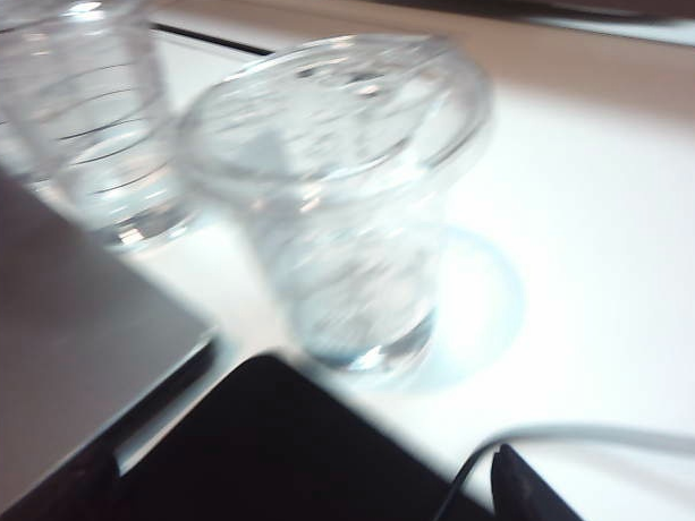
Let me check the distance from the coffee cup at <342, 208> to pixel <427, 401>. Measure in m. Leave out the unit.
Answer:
0.095
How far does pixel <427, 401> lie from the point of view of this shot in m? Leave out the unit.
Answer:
0.202
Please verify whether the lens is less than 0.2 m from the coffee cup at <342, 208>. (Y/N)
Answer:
Y.
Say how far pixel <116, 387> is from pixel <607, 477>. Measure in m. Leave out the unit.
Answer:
0.181
